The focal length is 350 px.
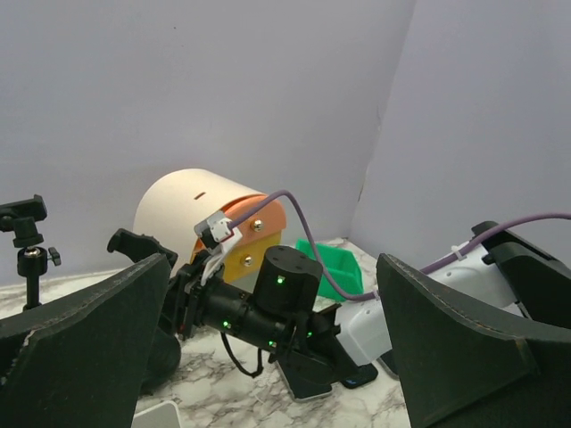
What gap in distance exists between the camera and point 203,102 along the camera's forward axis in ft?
2.337

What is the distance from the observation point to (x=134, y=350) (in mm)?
116

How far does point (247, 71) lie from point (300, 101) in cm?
15.9

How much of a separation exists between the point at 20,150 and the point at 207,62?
0.361 metres

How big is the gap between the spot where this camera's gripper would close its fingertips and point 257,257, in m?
0.514

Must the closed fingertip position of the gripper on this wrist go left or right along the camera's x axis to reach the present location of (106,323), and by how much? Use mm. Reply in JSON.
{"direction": "left", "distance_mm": 45}

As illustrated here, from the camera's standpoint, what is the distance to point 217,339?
623 millimetres

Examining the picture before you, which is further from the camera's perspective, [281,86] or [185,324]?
[281,86]

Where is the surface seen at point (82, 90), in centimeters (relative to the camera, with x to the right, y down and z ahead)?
(-35.0, -21.7, 58.7)

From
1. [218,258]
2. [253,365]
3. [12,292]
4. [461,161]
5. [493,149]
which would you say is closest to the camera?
[218,258]

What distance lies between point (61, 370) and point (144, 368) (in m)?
0.050

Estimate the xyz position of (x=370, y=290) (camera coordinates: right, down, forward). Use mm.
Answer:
(208, 182, 884)

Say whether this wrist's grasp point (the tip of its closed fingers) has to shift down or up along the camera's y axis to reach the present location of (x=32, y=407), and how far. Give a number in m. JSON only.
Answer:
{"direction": "down", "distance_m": 0.020}

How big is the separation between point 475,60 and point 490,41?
45mm

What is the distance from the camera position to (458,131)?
0.858m

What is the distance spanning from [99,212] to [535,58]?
0.943 meters

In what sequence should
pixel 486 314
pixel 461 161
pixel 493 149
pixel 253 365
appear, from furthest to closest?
pixel 461 161 → pixel 493 149 → pixel 253 365 → pixel 486 314

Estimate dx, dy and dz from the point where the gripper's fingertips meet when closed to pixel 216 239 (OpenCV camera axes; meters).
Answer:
(-0.073, 0.004, 0.240)

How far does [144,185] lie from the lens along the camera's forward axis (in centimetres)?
71.6

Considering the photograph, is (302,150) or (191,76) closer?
(191,76)

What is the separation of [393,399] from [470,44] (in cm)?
79.5

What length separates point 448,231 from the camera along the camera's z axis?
2.937 ft

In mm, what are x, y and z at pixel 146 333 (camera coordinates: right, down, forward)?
(-51, 42, 126)

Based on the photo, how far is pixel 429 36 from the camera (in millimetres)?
898

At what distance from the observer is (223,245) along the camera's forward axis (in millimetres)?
393

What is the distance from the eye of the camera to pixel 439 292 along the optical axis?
0.100 metres

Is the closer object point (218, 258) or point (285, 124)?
point (218, 258)
